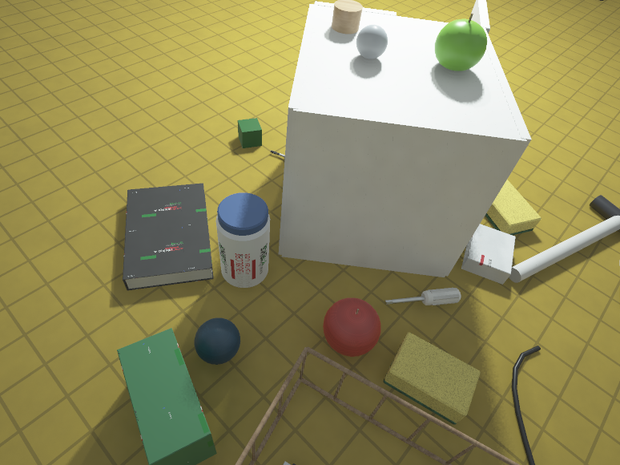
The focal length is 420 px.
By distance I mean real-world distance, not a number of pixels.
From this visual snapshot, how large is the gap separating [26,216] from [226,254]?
0.354 metres

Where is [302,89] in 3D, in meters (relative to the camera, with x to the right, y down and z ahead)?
(-0.009, -0.164, 0.485)

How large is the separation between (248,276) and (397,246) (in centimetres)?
21.8

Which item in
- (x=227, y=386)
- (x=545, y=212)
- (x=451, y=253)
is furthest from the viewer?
(x=545, y=212)

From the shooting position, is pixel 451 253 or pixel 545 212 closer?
pixel 451 253

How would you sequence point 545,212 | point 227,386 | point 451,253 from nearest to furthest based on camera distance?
point 227,386 → point 451,253 → point 545,212

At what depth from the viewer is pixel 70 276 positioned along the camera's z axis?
60.2cm

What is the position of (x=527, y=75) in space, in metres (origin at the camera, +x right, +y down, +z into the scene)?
(0.571, -0.411, 1.113)

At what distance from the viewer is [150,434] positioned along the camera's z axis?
0.409 meters

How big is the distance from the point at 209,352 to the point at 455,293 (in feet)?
1.169

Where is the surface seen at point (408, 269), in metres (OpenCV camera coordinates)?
(0.152, 0.057, 0.658)

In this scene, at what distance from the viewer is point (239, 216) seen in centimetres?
52.7

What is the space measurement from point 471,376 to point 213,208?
0.460 m

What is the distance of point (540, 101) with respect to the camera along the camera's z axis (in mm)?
1035

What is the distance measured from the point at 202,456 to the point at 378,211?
35.6 cm

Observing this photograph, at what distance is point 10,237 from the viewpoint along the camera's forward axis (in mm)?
634

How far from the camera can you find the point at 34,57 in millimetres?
949

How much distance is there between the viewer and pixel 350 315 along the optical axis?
527mm

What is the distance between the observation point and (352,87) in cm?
49.8

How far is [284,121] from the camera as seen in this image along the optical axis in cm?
88.5

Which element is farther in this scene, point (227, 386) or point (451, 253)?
point (451, 253)

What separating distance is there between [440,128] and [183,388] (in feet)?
1.275
